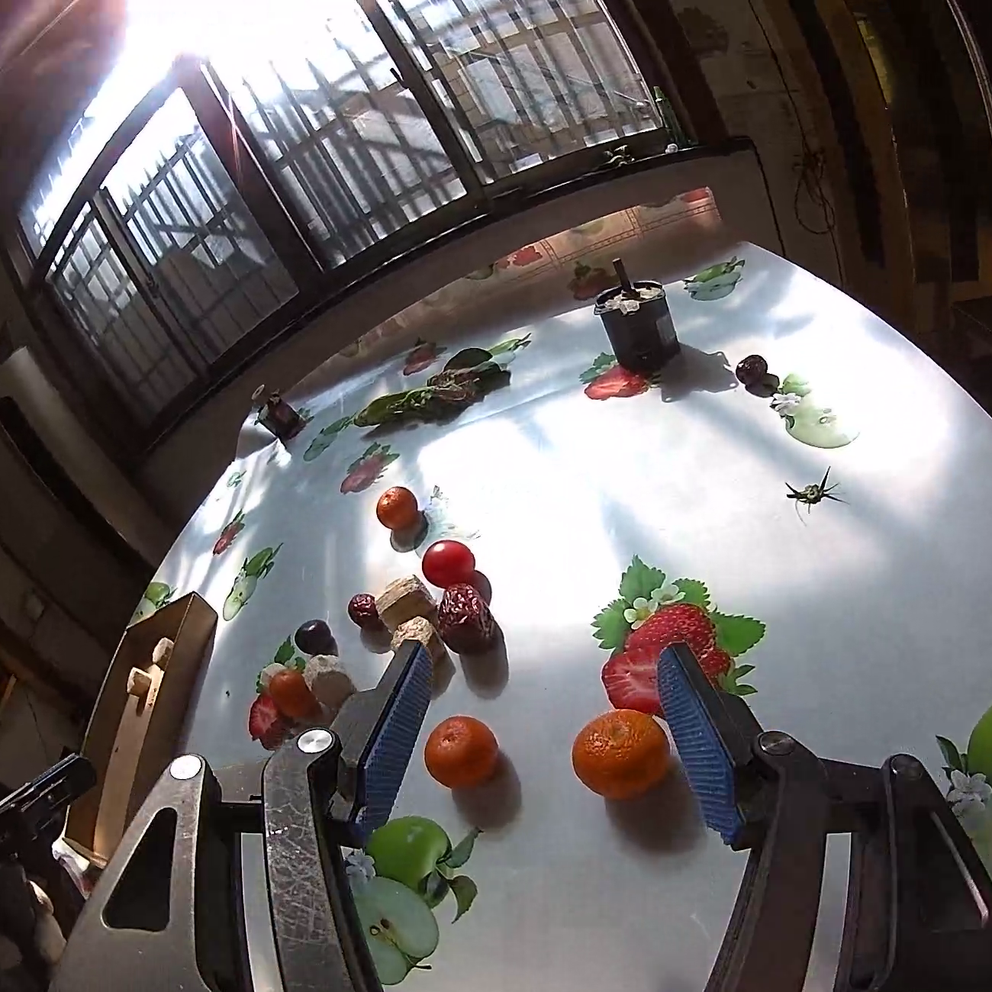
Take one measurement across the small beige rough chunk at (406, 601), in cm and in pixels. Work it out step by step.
Actual size ≈ 3.2 cm
Edge pixels: (378, 612), (429, 593)
Size in pixels = √((429 - 378)² + (612 - 593)²) = 54 px
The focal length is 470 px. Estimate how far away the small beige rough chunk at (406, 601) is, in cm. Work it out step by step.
Depth = focal length × actual size / size in pixels = 470 × 3.2 / 54 = 27.9 cm
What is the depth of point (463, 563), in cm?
27.2
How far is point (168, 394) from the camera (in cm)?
158.6
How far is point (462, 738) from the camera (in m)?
0.18
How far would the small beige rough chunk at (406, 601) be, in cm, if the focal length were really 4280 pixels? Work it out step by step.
Depth = focal length × actual size / size in pixels = 4280 × 3.2 / 54 = 253.6 cm
